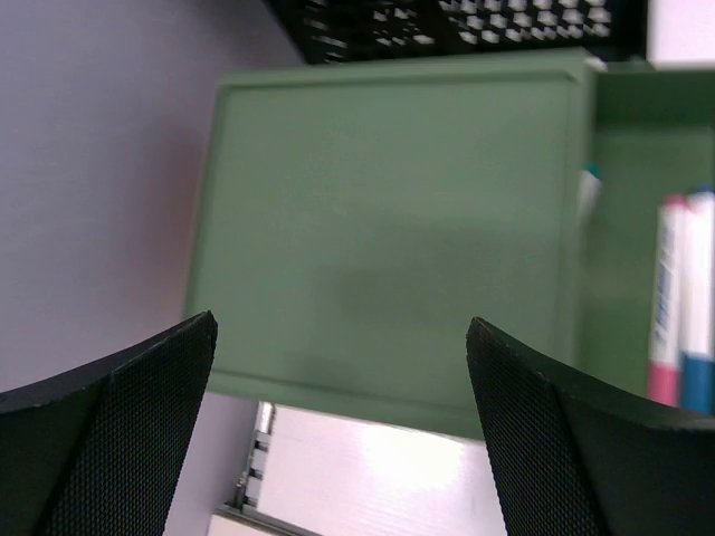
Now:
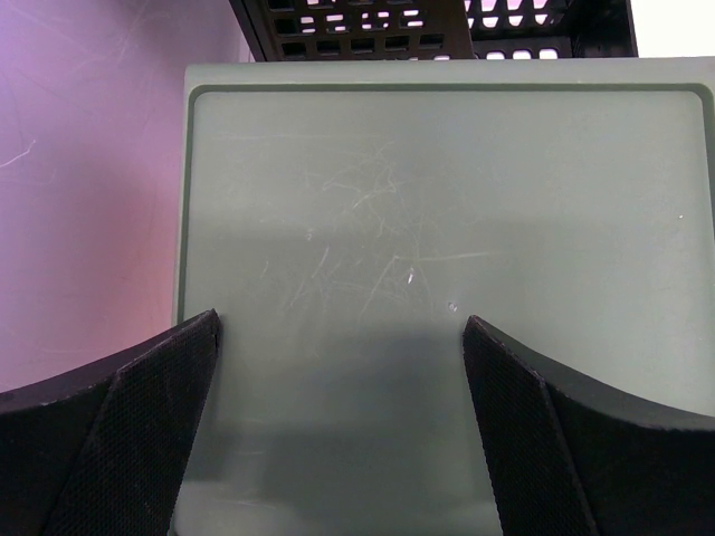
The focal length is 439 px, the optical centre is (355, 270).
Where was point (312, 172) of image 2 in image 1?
[291, 140]
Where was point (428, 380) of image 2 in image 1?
[335, 280]
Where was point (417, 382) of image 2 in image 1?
[328, 281]
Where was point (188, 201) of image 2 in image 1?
[218, 153]
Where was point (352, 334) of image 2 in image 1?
[295, 245]
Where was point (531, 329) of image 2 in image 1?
[409, 257]
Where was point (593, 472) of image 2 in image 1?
on the gripper
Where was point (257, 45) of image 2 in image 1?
[309, 55]
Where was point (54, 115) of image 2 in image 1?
[165, 99]
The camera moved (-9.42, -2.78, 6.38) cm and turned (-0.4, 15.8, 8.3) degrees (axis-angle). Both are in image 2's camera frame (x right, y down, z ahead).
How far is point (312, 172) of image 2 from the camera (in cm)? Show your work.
In image 1: (291, 140)
Lens distortion: small
With the camera's turn undone = (291, 140) rotated by (0.4, -15.8, -8.3) degrees = (138, 146)
Shift in x = 138 − 312 = -174 px
Pixels from centre = 138 − 355 = -217 px
Depth = (focal length × move right − pixels from centre × move ahead) / shift = (439 × (-9.42) − (-217) × 6.38) / (-174) = (-4135.38 − (-1384.46)) / (-174) = -2750.92 / (-174) = 15.8 cm
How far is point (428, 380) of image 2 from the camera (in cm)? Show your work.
In image 1: (335, 280)
Lens distortion: small
With the camera's turn undone = (335, 280) rotated by (0.4, -15.8, -8.3) degrees = (211, 289)
Shift in x = 211 − 428 = -217 px
Pixels from centre = 211 − 355 = -144 px
Depth = (focal length × move right − pixels from centre × move ahead) / shift = (439 × (-9.42) − (-144) × 6.38) / (-217) = (-4135.38 − (-918.72)) / (-217) = -3216.66 / (-217) = 14.8 cm
